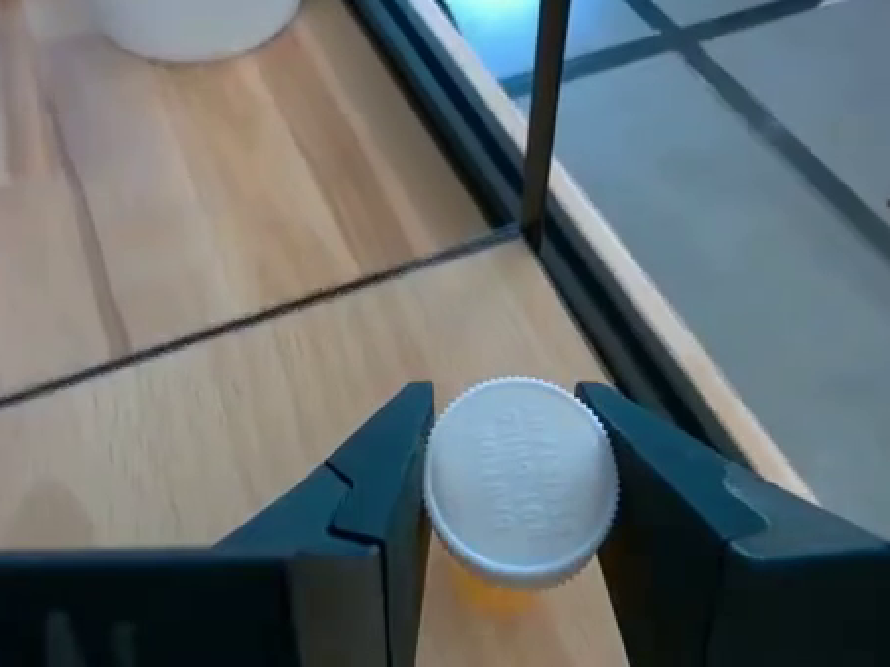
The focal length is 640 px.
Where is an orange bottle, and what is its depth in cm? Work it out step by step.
Pixel: (512, 488)
Opposite edges: (433, 527), (610, 444)
Size in the image = √((610 - 433)² + (527 - 444)²) = 195 px
True size ≈ 2.6 cm
Depth = focal length × true size / size in the image = 640 × 2.6 / 195 = 8.5 cm
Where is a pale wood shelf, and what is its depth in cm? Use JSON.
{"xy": [129, 472], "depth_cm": 15.0}
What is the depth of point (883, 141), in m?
1.377
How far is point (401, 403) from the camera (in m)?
0.096
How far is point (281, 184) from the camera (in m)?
0.254
